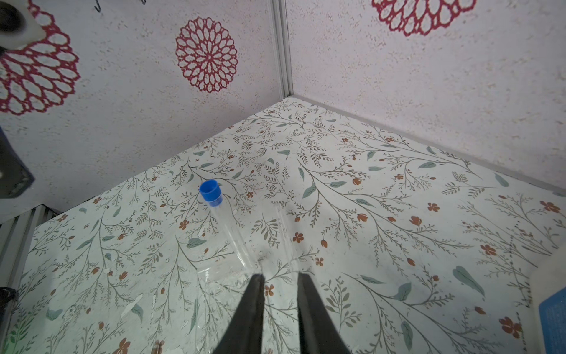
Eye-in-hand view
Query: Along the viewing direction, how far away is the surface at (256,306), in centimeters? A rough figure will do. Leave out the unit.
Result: 7
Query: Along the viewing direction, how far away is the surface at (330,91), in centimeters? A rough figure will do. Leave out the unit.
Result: 60
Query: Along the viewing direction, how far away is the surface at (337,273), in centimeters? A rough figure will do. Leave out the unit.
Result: 26
